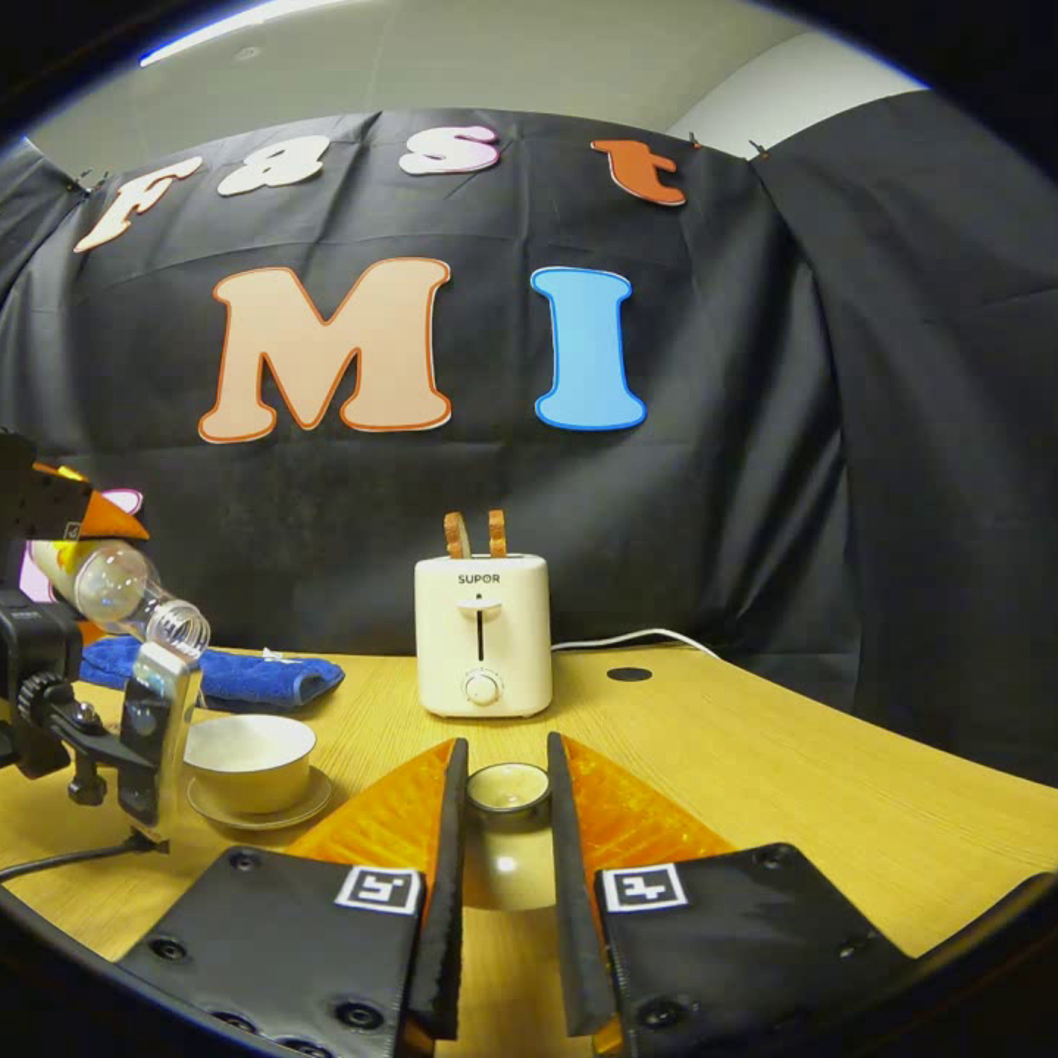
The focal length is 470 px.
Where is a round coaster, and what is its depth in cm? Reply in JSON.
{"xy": [249, 820], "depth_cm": 20.6}
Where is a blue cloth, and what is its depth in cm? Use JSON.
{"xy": [249, 685], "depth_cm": 41.7}
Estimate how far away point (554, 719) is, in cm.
45.3
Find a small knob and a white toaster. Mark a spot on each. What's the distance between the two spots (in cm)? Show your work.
Small knob: pixel (484, 688), depth ≈ 43.5 cm
White toaster: pixel (484, 597), depth ≈ 44.7 cm
Offset across the image ≈ 10.0 cm
Depth offset = 44.7 − 43.5 = 1.2 cm
Total distance = √(offset across the image² + depth offset²) = √(10.0² + 1.2²) = 10.1 cm
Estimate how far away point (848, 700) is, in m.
0.638
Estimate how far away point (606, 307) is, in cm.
73.6
